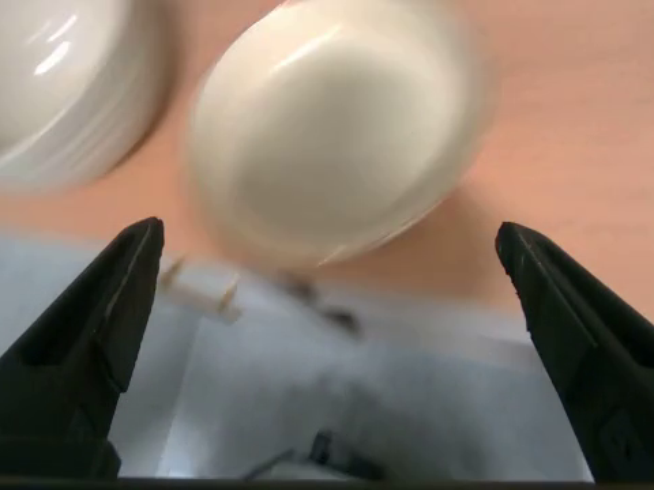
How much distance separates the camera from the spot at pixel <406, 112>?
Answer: Somewhere near 24 cm.
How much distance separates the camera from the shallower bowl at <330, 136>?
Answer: Somewhere near 25 cm.
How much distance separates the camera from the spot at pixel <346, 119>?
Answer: Somewhere near 25 cm.
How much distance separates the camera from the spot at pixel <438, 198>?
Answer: Somewhere near 22 cm.
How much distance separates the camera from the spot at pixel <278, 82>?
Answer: Somewhere near 26 cm.
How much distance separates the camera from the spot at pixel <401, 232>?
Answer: Somewhere near 21 cm.
